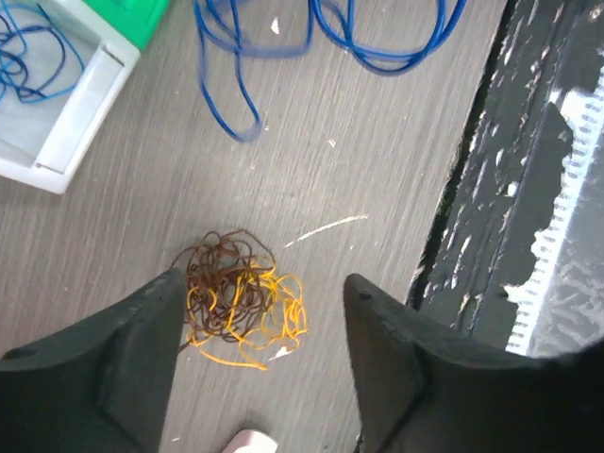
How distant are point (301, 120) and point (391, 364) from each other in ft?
0.935

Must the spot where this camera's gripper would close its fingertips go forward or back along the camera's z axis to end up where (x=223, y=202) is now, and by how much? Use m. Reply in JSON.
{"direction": "forward", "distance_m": 0.192}

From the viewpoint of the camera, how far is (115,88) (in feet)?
0.926

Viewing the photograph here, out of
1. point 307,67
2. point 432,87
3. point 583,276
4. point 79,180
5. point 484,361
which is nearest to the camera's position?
point 484,361

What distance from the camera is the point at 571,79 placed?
404 millimetres

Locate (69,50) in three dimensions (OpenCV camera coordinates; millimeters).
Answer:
(-177, -134, 296)

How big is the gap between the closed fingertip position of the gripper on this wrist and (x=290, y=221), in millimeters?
209

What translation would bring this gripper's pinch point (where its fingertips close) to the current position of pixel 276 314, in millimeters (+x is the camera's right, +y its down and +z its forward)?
(-9, 60, 214)

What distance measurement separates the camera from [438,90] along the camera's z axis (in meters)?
0.376

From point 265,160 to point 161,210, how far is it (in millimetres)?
96

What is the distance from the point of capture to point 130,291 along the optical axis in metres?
0.330

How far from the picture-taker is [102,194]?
0.317 meters

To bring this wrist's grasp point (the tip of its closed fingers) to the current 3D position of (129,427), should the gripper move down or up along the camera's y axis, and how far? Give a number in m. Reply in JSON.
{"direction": "down", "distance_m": 0.027}

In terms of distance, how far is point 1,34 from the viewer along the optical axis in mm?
282

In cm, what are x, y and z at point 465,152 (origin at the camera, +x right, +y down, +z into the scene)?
(15.0, -6.8, 38.9)

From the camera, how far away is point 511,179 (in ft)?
1.320

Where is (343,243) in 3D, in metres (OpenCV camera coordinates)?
(0.037, 0.015, 0.370)

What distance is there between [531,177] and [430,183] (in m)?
0.103

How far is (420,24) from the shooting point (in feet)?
1.200

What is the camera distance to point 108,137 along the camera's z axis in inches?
12.34

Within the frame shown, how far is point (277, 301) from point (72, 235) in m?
0.180

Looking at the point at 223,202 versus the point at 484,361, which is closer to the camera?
the point at 484,361

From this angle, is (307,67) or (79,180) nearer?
(79,180)

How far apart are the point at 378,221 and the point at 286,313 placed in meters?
0.118

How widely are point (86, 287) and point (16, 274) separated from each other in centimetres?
5.5

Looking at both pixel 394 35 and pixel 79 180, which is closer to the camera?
pixel 79 180

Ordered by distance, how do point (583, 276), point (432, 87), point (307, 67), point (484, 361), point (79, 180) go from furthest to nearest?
point (583, 276) → point (432, 87) → point (307, 67) → point (79, 180) → point (484, 361)
